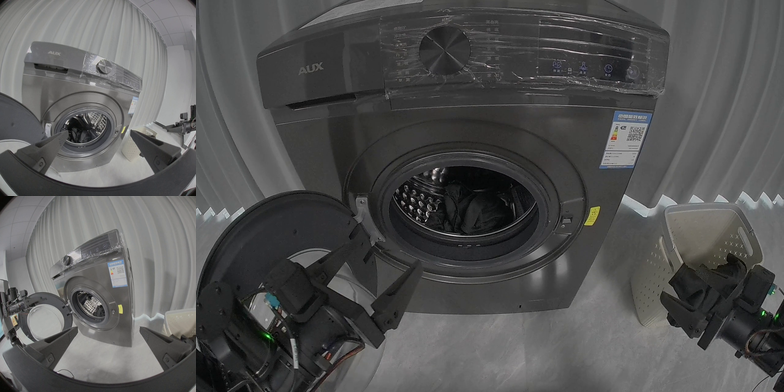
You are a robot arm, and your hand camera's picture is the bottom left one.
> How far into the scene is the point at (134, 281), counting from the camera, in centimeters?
About 59.4 cm.
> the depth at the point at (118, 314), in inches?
About 13.9 in.
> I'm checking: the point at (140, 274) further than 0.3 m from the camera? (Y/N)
Y.
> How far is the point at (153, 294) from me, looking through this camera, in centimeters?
About 53.9 cm.
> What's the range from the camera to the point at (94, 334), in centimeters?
About 60.3 cm.
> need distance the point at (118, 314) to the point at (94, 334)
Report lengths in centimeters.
About 41.1 cm.
